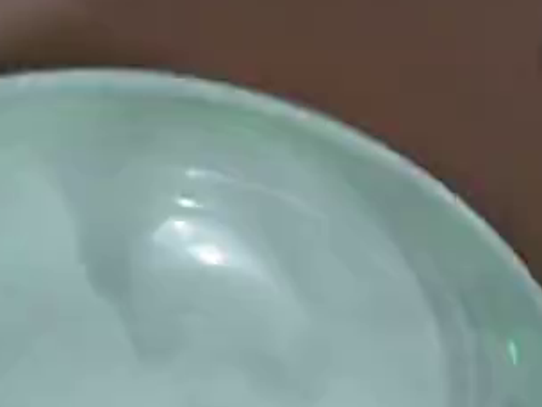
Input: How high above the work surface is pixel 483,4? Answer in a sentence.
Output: Measured up from the work surface, pixel 483,4 is at 0.0 inches.
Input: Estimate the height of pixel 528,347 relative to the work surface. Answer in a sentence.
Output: Measured up from the work surface, pixel 528,347 is at 0.6 inches.
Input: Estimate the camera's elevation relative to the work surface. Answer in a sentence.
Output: The lens's height over the work surface is 5.4 inches.
